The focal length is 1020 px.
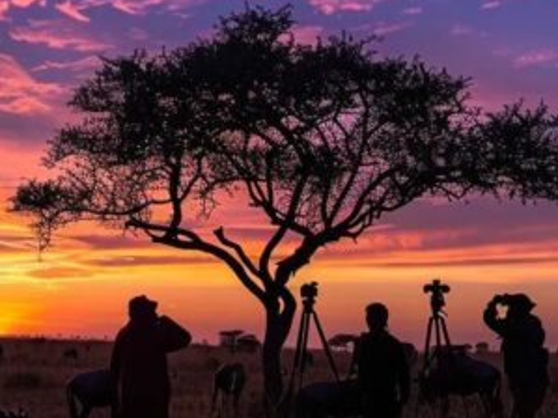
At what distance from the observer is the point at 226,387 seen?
22.9 m

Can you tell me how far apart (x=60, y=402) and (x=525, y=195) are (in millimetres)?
12460

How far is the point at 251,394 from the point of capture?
1154 inches

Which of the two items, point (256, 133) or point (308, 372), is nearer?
point (256, 133)

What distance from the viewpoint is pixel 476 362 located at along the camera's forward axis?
2342 centimetres

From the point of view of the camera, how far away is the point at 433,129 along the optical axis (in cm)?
2273

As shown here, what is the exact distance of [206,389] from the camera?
3218 centimetres

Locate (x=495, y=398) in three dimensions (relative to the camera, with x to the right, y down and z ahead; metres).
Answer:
(3.97, 3.54, 20.28)

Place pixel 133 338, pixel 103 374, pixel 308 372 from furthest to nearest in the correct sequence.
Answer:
1. pixel 308 372
2. pixel 103 374
3. pixel 133 338

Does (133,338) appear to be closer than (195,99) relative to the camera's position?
Yes

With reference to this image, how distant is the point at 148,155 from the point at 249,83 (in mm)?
2897

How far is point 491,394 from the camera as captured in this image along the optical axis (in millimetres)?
23160

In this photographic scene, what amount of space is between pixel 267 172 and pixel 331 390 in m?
7.55

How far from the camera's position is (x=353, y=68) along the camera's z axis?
72.8 ft

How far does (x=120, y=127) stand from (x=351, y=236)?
5.63 metres

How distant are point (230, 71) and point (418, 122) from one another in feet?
14.0

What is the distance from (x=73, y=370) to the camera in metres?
40.2

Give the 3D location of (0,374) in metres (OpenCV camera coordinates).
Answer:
(-9.95, 5.93, 35.84)

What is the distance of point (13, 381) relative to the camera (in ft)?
106

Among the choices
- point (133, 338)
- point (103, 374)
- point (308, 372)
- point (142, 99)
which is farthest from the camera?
point (308, 372)

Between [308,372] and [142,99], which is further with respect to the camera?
[308,372]

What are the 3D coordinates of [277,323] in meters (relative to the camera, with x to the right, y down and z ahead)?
(-0.09, 2.42, 22.06)

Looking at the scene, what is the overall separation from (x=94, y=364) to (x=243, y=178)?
24.7 meters
